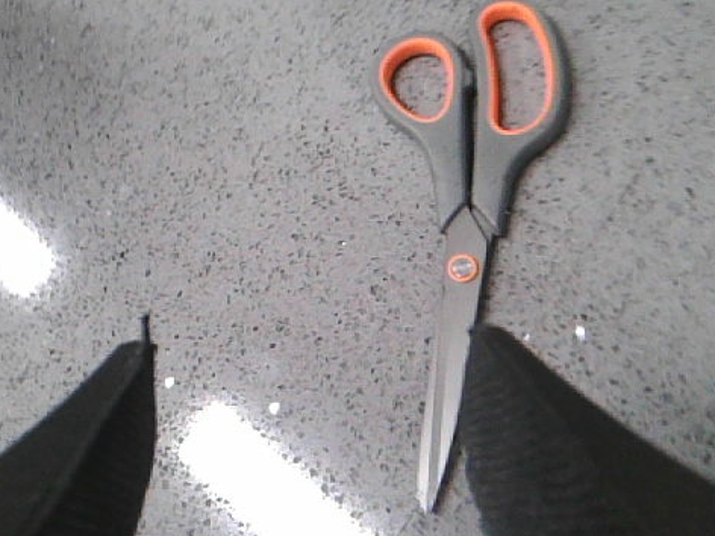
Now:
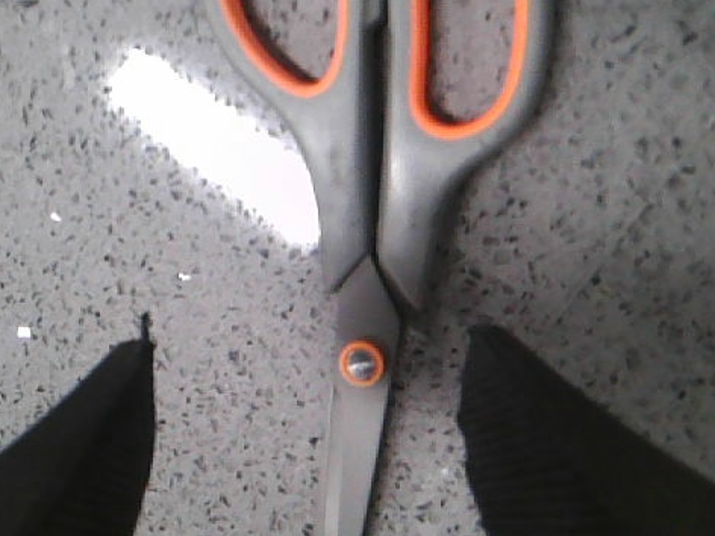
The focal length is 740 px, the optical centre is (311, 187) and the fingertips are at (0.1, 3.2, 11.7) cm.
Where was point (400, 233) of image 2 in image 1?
[486, 186]
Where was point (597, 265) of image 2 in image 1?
[610, 210]
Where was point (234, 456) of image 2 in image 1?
[369, 357]
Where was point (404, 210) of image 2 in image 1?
[488, 173]
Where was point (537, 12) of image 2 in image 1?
[557, 74]
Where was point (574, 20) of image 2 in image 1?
[581, 86]
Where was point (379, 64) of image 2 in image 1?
[471, 110]
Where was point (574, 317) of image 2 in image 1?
[600, 241]
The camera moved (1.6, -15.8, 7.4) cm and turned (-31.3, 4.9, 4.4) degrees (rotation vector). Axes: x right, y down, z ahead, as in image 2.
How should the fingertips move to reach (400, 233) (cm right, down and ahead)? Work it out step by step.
Same point in image 1: (486, 186)
Lens distortion: small
With the camera's turn undone = (486, 186) rotated by (31.3, -4.9, -4.4) degrees = (425, -274)
Shift in y = -274 - 233 = -507 px
Pixels from centre = -274 - 187 = -461 px
Depth = (focal length · move down - pixels from centre · move ahead) / shift = (740 · (-15.8) - (-461) · 7.4) / (-507) = (-11692 - (-3411.4)) / (-507) = -8280.6 / (-507) = 16.3 cm
Right of the camera = (x - centre x) · depth / focal length = (400 - 311) · 16.3 / 740 = 2.0 cm
Down from the camera = (y - centre y) · depth / focal length = (233 - 187) · 16.3 / 740 = 1.0 cm
Offset = (right, down, depth) - fingertips = (2.0, 1.0, 16.3) - (0.1, 3.2, 11.7) = (1.9, -2.2, 4.6) cm
If I closed now, would that point be between the fingertips? no
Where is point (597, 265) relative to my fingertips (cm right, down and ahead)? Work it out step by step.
Same point in image 1: (610, 210)
Lens distortion: small
With the camera's turn undone = (610, 210) rotated by (31.3, -4.9, -4.4) degrees = (561, -251)
Shift in y = -251 - 265 = -516 px
Pixels from centre = -251 - 187 = -438 px
Depth = (focal length · move down - pixels from centre · move ahead) / shift = (740 · (-15.8) - (-438) · 7.4) / (-516) = (-11692 - (-3241.2)) / (-516) = -8450.8 / (-516) = 16.4 cm
Right of the camera = (x - centre x) · depth / focal length = (597 - 311) · 16.4 / 740 = 6.3 cm
Down from the camera = (y - centre y) · depth / focal length = (265 - 187) · 16.4 / 740 = 1.7 cm
Offset = (right, down, depth) - fingertips = (6.3, 1.7, 16.4) - (0.1, 3.2, 11.7) = (6.2, -1.5, 4.7) cm
If I closed now, would that point be between the fingertips? no
